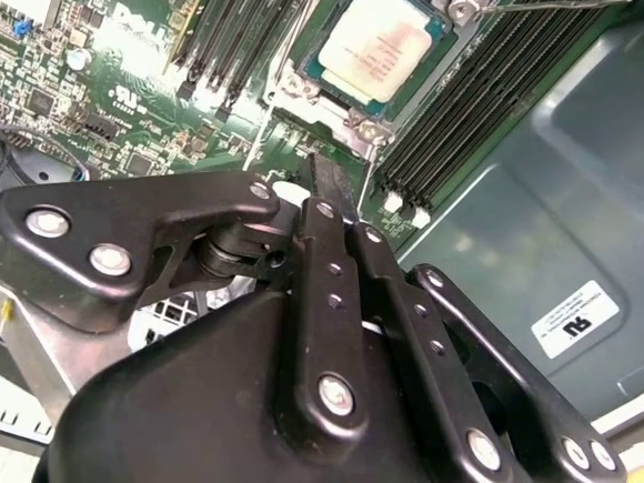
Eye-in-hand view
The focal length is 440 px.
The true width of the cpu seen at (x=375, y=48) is 0.04 m.
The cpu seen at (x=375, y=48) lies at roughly 0.21 m from the camera.
